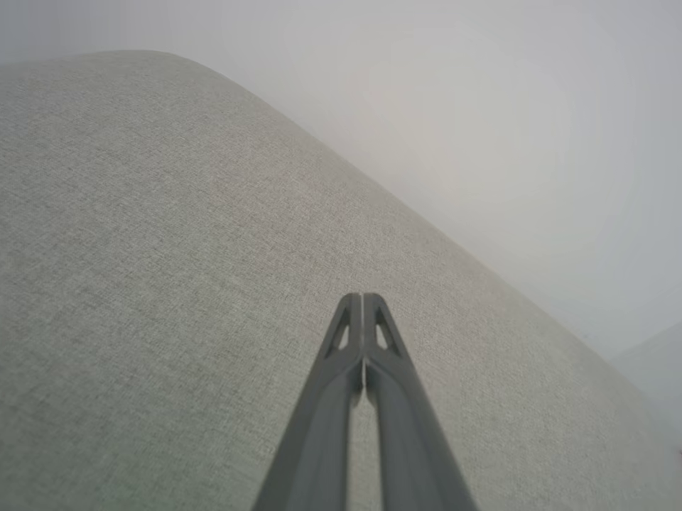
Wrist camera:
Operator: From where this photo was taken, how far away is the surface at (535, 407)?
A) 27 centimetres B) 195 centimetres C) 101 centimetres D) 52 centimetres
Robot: A)
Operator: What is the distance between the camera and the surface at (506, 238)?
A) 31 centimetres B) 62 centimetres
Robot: B)
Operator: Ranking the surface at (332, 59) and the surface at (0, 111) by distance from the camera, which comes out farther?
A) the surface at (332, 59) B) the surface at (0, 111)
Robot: A)
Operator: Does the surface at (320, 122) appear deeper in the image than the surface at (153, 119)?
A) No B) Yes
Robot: B)
